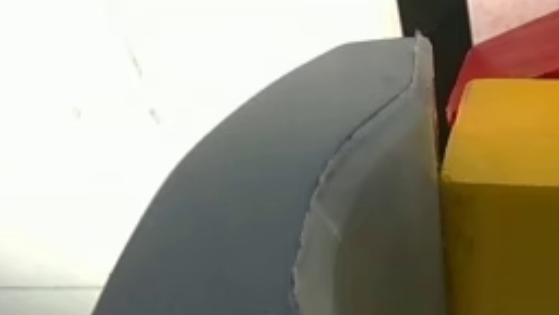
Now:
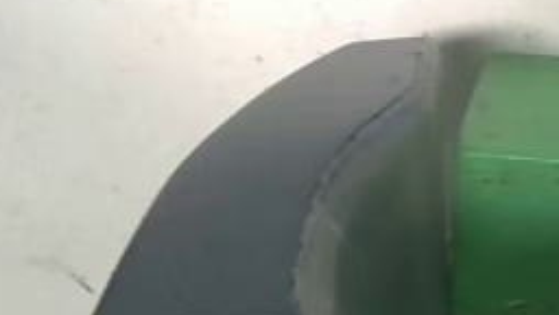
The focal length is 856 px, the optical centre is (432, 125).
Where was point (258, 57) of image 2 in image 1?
out of view
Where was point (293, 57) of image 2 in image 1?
out of view
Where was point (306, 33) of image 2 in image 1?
out of view
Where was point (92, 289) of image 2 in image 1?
out of view
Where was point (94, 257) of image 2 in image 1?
out of view
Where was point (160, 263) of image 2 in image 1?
on the gripper
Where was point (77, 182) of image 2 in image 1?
out of view
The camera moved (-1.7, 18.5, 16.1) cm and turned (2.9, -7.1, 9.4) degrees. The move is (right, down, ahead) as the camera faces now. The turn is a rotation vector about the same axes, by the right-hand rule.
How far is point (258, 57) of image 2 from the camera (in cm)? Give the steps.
Same point in image 1: out of view, so can't triangulate
Depth by eye ≈ 16.9 cm
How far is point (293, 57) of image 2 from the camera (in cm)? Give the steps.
Same point in image 1: out of view, so can't triangulate
Depth by eye ≈ 16.7 cm
